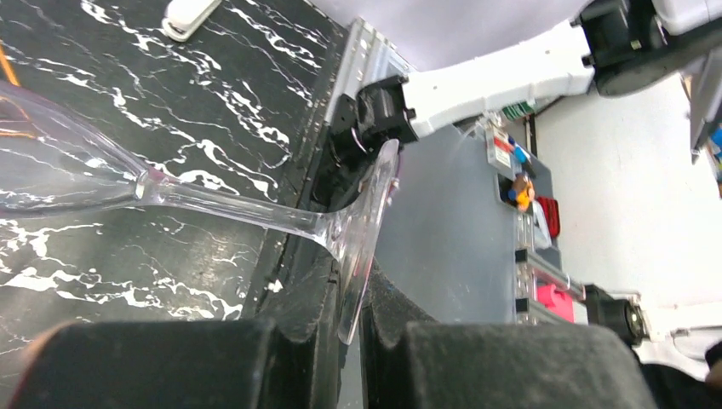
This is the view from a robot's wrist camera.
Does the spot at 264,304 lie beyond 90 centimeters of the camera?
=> Nope
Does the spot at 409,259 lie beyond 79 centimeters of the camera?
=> Nope
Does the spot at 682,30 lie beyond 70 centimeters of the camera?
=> Nope
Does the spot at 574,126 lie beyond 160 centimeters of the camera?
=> Yep
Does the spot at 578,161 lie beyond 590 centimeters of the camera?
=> Nope
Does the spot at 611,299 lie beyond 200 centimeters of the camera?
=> Nope
